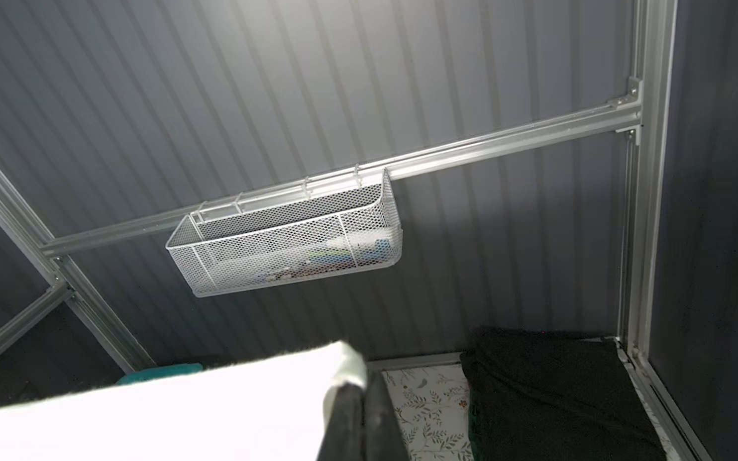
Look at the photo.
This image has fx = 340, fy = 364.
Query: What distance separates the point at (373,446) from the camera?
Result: About 0.070 metres
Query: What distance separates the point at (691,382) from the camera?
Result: About 0.560 metres
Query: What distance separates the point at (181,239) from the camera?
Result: About 0.615 metres
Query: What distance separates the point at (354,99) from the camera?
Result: About 0.521 metres
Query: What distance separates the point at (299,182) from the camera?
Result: About 0.603 metres
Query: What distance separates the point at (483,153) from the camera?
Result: About 0.535 metres
